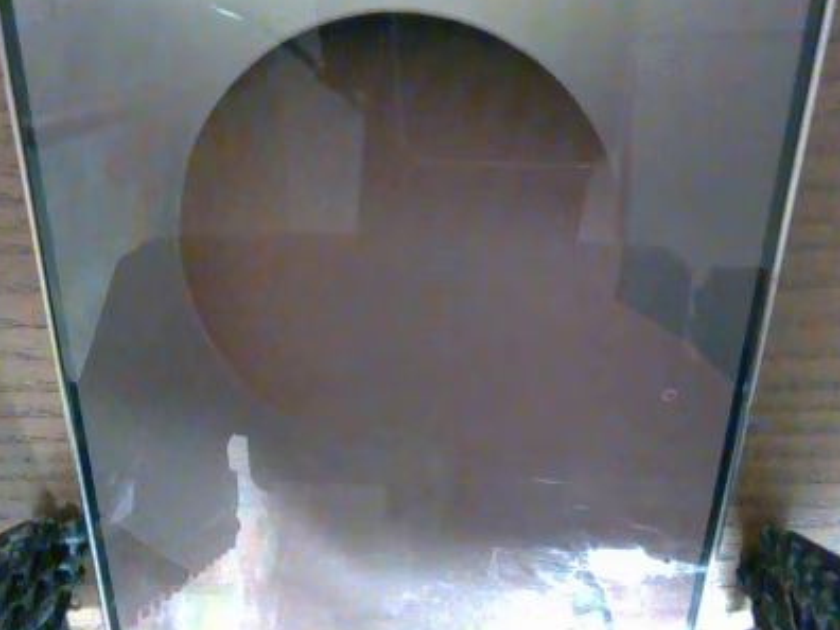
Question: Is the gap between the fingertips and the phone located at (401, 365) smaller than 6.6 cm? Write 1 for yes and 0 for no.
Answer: 1

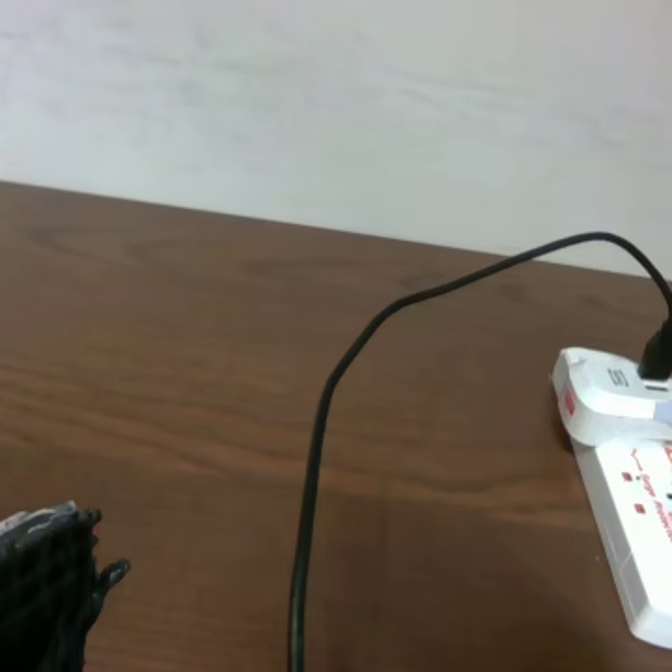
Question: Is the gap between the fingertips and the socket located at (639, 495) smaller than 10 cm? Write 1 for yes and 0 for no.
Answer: 0

